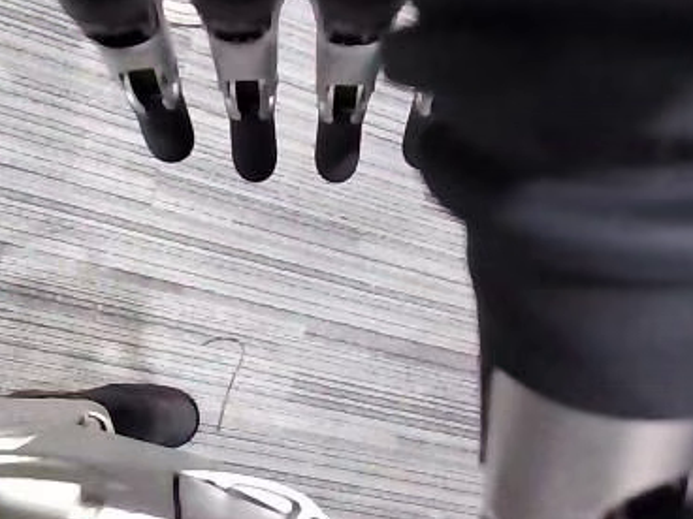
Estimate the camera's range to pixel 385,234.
66.7 centimetres.
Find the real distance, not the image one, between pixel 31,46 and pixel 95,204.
17.3 centimetres.
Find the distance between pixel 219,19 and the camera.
12.4 centimetres.
